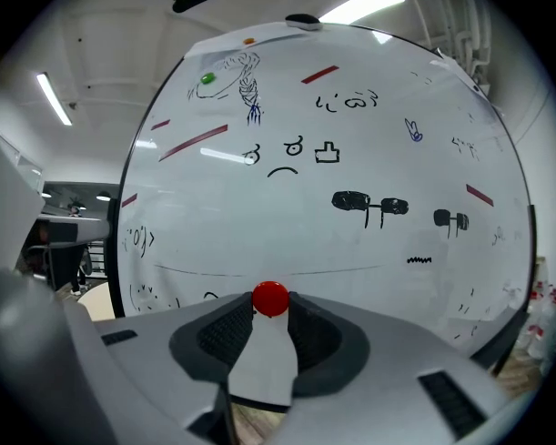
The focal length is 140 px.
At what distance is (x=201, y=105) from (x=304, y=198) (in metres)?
0.231

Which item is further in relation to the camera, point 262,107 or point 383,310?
point 262,107

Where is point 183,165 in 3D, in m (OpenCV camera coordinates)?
(-0.127, -0.078, 0.155)

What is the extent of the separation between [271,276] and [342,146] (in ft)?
0.484

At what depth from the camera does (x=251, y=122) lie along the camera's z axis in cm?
14.6

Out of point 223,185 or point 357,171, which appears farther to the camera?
point 223,185

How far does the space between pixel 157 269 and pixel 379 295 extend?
0.262m

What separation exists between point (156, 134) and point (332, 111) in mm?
297

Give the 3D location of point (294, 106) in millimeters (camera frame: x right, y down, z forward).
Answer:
(21, -143, 140)

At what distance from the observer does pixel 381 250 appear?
108 mm

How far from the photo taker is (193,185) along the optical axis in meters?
0.148

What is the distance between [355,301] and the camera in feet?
0.348

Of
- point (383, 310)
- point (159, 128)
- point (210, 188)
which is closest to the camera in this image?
point (383, 310)

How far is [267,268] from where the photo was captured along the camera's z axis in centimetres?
12.3

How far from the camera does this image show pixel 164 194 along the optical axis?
0.156m

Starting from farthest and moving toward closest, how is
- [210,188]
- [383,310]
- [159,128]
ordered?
[159,128] > [210,188] > [383,310]

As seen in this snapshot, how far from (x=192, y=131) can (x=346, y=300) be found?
0.931 feet

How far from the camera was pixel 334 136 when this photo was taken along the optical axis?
128mm

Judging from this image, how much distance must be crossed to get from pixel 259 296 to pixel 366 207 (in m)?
0.122

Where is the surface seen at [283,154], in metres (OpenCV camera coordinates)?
(0.006, -0.070, 0.134)

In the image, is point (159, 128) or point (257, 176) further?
point (159, 128)

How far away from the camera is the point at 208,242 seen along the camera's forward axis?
136mm

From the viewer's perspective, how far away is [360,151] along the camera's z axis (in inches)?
4.78
